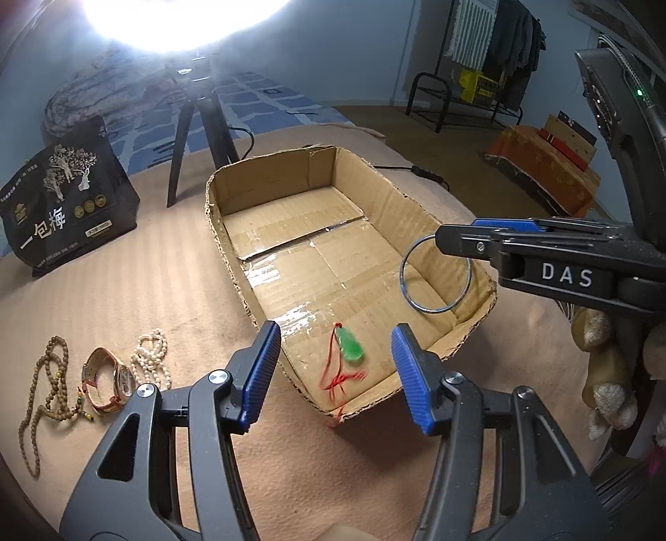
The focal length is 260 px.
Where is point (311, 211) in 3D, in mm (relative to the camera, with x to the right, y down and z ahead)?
(-27, -61, 300)

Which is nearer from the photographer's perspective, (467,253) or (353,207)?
(467,253)

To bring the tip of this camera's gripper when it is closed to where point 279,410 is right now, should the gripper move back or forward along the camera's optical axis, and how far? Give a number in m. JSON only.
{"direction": "forward", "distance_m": 0.035}

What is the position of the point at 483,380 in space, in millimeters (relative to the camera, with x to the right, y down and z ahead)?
(141, 111, 191)

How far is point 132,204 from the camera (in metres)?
0.267

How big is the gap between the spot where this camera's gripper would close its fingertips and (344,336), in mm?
74

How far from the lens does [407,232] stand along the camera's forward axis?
0.257 meters

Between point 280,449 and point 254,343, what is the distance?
11.4cm

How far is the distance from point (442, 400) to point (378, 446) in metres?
0.127

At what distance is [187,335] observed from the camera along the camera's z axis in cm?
19.3

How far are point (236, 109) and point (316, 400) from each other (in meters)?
0.727

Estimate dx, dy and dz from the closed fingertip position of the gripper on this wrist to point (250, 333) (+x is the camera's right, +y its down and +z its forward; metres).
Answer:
(-0.070, 0.026, 0.072)

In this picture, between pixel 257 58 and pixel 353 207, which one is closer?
pixel 353 207

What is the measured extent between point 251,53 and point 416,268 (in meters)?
1.554

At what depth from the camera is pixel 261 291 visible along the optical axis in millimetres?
226

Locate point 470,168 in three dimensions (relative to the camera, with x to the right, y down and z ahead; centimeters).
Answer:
(75.7, -51.7, 120.5)

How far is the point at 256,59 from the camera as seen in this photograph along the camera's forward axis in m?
1.103

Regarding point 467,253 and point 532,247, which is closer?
point 532,247

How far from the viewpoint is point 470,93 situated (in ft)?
4.775

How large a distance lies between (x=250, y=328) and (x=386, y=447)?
14.8 centimetres

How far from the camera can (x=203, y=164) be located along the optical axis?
36.4cm

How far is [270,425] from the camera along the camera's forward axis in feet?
0.517

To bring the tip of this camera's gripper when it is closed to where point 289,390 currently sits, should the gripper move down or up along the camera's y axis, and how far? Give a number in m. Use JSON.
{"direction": "down", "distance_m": 0.063}

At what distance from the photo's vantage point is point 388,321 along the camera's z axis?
21.7 centimetres

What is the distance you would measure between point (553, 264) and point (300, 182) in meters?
0.297

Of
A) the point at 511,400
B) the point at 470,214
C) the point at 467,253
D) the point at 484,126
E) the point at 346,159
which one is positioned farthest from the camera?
the point at 484,126

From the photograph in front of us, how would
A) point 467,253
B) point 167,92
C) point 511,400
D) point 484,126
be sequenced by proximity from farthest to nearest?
point 484,126 > point 167,92 > point 467,253 > point 511,400
